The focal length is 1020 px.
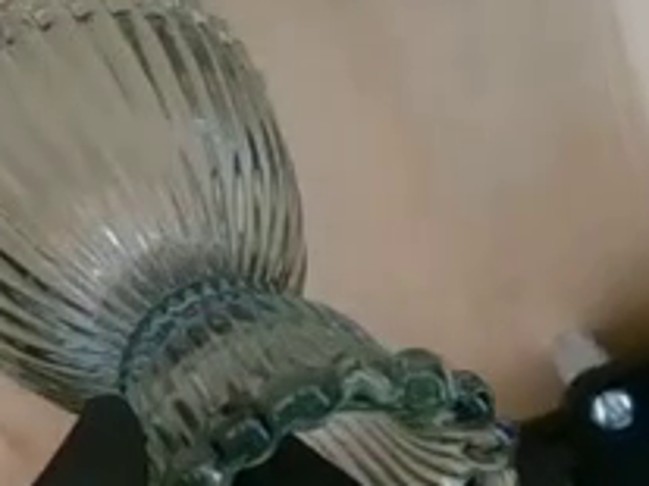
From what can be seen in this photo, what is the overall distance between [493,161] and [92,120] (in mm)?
128

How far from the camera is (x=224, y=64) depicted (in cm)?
14.3

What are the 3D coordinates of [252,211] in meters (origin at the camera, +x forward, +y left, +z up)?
(0.135, 0.010, 0.004)

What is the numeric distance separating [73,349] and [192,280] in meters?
0.017

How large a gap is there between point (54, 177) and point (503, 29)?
0.127 m

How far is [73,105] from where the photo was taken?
0.435 ft

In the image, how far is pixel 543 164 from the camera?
0.802 feet

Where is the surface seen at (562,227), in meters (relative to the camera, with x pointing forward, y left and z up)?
(0.252, -0.052, 0.003)

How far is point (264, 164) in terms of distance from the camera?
0.456ft

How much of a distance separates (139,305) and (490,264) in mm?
144

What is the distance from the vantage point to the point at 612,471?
0.830ft

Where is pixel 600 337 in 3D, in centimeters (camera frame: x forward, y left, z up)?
(26.7, -6.4, -2.3)

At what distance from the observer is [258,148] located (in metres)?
0.139

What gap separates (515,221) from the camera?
249 millimetres

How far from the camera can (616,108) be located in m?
0.241

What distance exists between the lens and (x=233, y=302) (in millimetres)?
119

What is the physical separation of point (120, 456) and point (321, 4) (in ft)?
0.494
